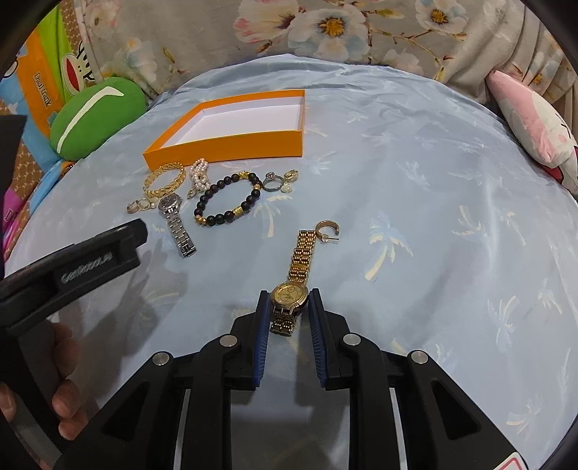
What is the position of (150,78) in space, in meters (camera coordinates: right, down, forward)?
(-0.450, -0.532, 0.468)

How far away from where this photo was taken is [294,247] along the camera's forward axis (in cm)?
15.6

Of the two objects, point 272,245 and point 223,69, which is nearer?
point 272,245

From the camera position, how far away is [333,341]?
0.079m

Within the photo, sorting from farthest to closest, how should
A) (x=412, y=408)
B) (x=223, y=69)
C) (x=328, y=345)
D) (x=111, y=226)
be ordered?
(x=223, y=69) → (x=111, y=226) → (x=328, y=345) → (x=412, y=408)

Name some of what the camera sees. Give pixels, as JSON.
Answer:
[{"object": "hoop earring", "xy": [328, 230]}]

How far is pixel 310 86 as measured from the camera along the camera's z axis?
0.413m

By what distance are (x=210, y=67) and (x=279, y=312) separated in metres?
0.708

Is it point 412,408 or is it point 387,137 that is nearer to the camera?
point 412,408

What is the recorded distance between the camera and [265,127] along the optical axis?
11.66 inches

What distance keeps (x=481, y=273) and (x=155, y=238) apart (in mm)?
272

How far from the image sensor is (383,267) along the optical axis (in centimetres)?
14.0

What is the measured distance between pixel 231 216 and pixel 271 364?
11.5 cm

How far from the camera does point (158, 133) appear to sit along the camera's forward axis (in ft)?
1.201

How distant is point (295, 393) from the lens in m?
0.096

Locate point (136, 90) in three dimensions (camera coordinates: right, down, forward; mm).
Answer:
(-503, -501, 470)

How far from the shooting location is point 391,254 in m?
0.145

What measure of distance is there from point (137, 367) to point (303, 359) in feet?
0.355
